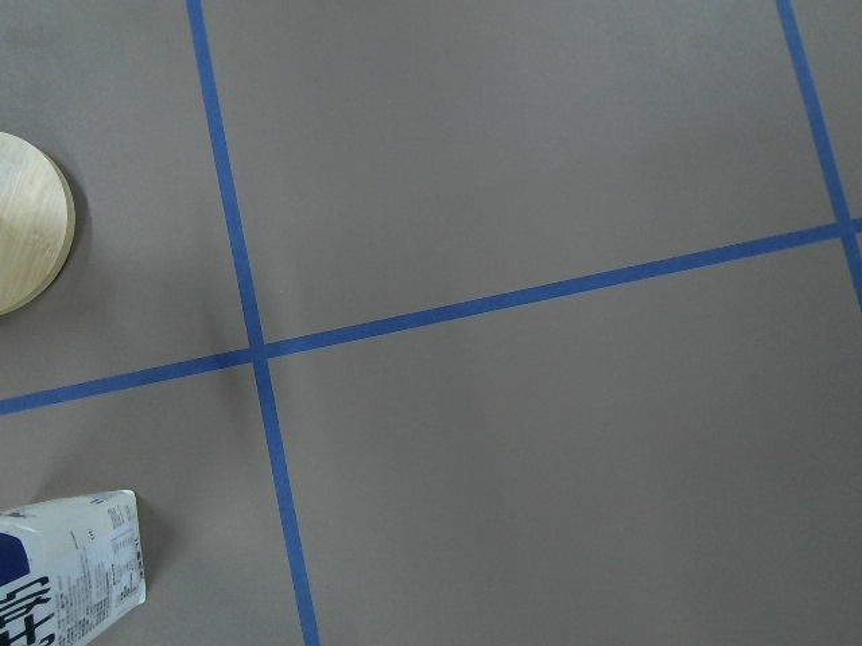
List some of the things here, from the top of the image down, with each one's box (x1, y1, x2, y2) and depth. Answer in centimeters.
round wooden board: [0, 132, 75, 315], 41.9 cm
white carton: [0, 490, 145, 646], 33.2 cm

